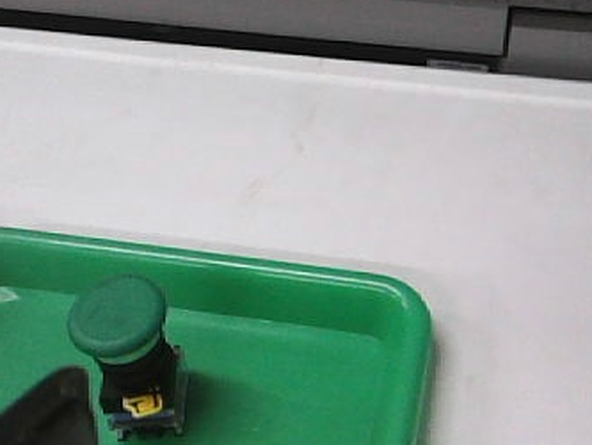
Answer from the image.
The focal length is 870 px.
the green button width, estimated:
4 cm
